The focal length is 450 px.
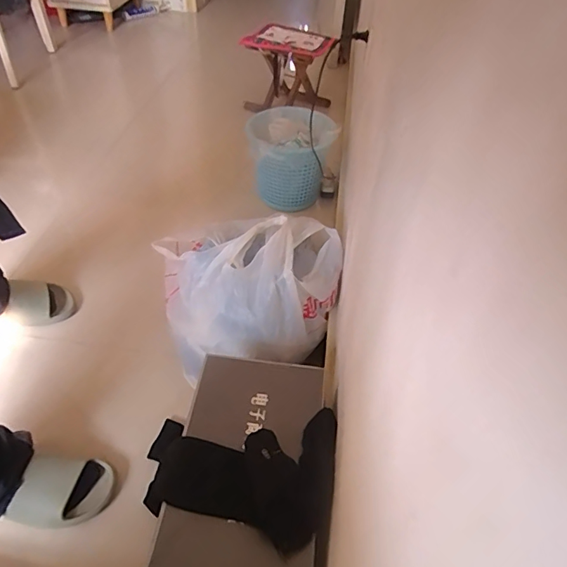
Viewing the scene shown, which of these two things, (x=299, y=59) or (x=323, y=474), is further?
(x=299, y=59)

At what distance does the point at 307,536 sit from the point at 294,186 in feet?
3.07

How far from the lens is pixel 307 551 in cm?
53.1

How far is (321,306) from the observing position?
0.88 m

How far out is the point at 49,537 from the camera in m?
0.77

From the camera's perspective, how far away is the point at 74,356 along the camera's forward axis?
3.512 ft

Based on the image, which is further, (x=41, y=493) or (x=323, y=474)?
(x=41, y=493)

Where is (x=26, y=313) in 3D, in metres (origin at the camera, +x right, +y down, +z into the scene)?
(-0.563, 0.066, 0.984)

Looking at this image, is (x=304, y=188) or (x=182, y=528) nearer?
(x=182, y=528)

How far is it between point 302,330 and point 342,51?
163.7cm

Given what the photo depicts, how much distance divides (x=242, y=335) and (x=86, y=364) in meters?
0.49

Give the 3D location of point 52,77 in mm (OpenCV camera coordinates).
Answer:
(-1116, -996, 2168)

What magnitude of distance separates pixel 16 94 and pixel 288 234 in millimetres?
1865

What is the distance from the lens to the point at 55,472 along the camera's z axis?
0.76 m

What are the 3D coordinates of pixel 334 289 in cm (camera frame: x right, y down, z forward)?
(10.2, 1.2, 89.5)

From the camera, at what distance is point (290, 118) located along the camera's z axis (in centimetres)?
130.7

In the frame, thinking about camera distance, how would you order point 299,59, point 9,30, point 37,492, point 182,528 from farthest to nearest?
point 9,30
point 299,59
point 37,492
point 182,528

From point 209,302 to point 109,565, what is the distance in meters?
0.49

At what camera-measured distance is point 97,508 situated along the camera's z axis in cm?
74.7

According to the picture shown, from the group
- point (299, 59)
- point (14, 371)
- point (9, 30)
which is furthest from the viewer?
point (9, 30)

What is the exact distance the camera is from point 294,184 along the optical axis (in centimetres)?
126.7

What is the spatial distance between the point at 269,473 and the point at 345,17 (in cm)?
207.9

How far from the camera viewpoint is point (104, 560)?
78.3 centimetres
